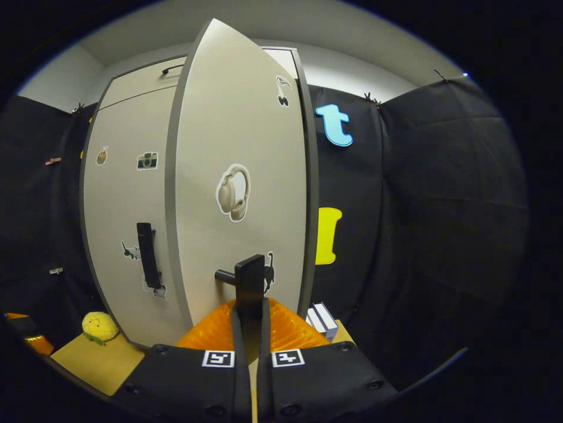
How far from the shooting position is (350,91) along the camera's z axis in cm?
73.0

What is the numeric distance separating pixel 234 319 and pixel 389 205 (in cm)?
89.4

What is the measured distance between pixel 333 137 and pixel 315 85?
12.82 inches

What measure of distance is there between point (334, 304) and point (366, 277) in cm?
22.0

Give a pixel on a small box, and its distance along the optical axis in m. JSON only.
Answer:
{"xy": [321, 319], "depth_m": 0.375}

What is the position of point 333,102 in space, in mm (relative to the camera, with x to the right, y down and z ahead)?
(263, -563, 709)

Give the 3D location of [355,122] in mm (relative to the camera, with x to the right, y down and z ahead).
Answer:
(360, -461, 736)

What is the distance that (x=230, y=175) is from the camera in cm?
14.8

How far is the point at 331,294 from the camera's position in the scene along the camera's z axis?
809mm

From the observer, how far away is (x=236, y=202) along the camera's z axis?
15.4cm

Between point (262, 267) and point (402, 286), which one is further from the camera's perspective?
point (402, 286)

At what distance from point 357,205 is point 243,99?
732 millimetres

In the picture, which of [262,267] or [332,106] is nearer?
[262,267]

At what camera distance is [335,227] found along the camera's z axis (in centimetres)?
76.4

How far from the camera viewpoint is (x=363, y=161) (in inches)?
30.07

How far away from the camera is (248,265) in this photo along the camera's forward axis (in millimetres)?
115

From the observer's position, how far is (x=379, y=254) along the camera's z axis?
813 millimetres
